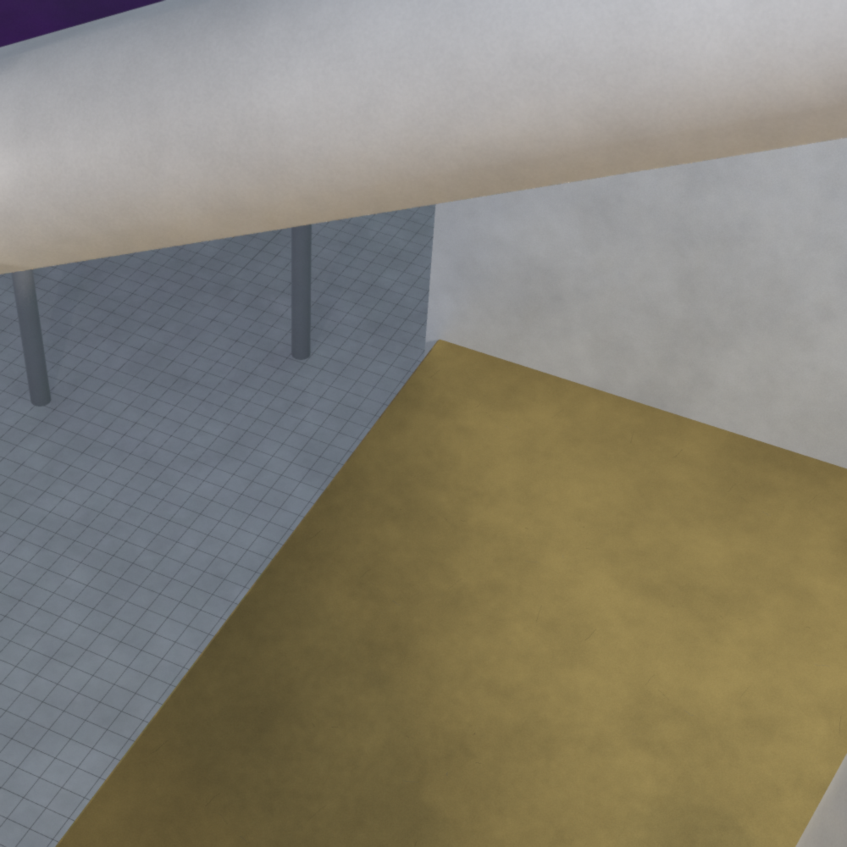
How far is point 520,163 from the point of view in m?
0.315

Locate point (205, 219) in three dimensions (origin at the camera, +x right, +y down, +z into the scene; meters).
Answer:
(-0.055, -0.051, 0.365)

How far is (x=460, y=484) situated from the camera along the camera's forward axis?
1004 mm

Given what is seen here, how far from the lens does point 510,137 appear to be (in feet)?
1.013

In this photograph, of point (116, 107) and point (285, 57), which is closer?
point (285, 57)

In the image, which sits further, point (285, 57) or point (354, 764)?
point (354, 764)

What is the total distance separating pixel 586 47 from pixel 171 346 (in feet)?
6.217

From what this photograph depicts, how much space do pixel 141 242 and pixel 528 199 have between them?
66.2 cm

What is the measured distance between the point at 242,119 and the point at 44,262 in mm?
100

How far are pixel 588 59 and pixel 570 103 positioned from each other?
1.1 centimetres

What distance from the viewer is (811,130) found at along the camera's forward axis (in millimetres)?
287

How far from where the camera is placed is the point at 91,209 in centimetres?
37.4

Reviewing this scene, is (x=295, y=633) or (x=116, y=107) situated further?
(x=295, y=633)

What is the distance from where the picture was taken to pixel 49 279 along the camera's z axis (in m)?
2.251

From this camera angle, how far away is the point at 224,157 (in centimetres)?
34.3

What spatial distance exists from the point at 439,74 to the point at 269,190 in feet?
0.195

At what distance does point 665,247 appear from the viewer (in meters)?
0.997

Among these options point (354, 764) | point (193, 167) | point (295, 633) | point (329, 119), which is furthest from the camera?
point (295, 633)

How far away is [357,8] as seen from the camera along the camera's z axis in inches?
12.46

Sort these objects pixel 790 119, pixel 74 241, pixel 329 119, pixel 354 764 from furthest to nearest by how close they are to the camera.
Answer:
pixel 354 764
pixel 74 241
pixel 329 119
pixel 790 119

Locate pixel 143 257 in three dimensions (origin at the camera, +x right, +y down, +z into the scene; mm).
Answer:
(-447, -265, 2310)

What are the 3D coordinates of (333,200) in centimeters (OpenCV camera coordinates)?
(-2.2, -5.3, 34.5)

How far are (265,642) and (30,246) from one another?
20.58 inches
